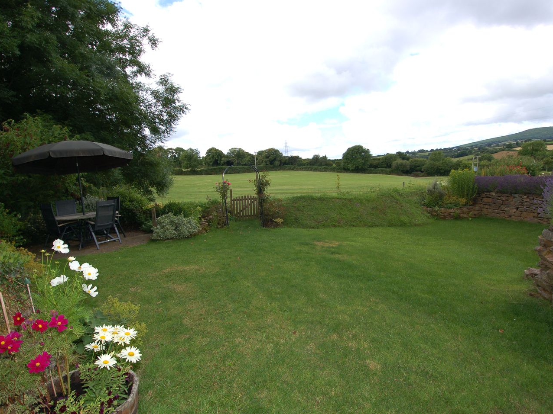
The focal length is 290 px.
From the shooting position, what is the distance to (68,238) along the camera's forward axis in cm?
735

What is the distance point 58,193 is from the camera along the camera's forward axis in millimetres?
7619

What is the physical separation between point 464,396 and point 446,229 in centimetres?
844

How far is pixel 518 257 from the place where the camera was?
20.6 feet

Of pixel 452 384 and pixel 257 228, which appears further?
pixel 257 228

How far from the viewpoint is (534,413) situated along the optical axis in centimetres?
209

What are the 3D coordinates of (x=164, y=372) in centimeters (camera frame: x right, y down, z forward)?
(-94, 140, 246)

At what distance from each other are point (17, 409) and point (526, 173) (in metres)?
15.3

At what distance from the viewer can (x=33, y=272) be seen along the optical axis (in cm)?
291

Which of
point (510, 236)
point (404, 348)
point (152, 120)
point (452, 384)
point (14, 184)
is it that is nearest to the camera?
point (452, 384)

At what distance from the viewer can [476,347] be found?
2868 mm

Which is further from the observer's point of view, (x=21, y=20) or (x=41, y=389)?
(x=21, y=20)

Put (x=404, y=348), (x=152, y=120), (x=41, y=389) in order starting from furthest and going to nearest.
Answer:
1. (x=152, y=120)
2. (x=404, y=348)
3. (x=41, y=389)

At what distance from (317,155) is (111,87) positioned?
47.8m

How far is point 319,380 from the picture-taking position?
7.88ft

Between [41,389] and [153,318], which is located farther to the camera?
[153,318]

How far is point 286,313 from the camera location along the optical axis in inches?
141

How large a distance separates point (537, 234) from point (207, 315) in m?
9.54

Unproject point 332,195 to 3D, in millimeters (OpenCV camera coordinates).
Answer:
(2263, -454, 11867)

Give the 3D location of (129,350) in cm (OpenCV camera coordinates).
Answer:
(-101, 98, 199)

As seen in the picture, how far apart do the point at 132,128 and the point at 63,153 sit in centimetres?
464

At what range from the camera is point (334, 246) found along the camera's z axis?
23.2 ft

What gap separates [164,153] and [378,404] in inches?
406
